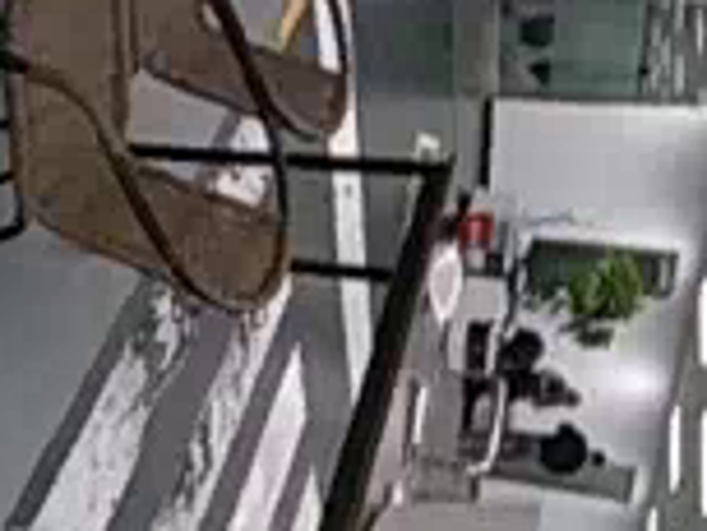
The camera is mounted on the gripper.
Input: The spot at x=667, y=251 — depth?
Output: roughly 10.36 meters
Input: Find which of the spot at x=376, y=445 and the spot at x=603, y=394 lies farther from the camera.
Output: the spot at x=603, y=394
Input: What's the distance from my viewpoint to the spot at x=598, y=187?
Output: roughly 10.44 meters
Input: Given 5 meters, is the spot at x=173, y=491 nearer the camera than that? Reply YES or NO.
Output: YES
